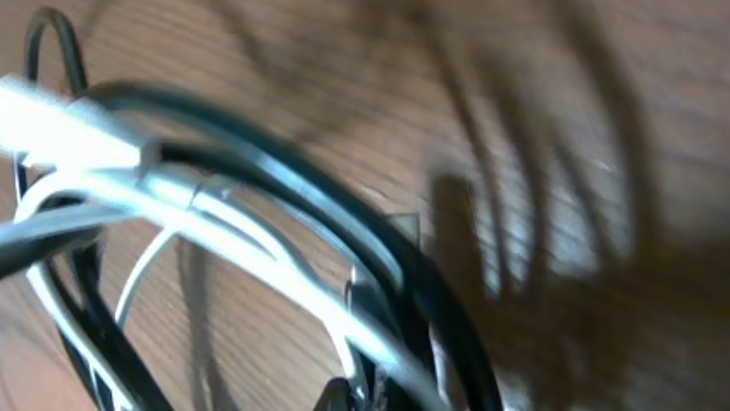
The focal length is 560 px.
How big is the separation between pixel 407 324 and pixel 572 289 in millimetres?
29

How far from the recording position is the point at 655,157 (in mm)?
86

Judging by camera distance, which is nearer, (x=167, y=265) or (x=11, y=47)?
(x=167, y=265)

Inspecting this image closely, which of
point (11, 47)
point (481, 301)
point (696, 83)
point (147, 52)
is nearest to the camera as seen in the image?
point (696, 83)

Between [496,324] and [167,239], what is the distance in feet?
0.349

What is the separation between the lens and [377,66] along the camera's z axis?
0.380ft

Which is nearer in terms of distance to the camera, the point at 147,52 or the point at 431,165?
the point at 431,165

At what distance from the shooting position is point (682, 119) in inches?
3.27

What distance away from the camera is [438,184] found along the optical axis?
0.109 m

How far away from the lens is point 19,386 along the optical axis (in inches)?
10.39

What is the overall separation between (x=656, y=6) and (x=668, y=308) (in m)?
0.045

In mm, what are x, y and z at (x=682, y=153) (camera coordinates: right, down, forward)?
(47, -7, 83)

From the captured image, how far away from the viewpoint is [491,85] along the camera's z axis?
0.101 m

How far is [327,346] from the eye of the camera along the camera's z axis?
0.130m

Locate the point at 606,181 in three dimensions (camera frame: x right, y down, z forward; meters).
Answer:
(0.038, -0.004, 0.090)

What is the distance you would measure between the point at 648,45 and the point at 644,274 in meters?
0.035

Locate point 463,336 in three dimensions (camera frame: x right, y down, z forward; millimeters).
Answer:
(16, 21, 89)

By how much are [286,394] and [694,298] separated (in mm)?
97

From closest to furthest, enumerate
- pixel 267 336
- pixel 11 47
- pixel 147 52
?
pixel 267 336 → pixel 147 52 → pixel 11 47

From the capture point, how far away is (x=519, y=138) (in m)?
0.099

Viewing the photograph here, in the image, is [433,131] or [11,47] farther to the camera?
[11,47]

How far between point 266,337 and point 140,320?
0.063 meters

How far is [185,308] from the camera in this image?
167mm
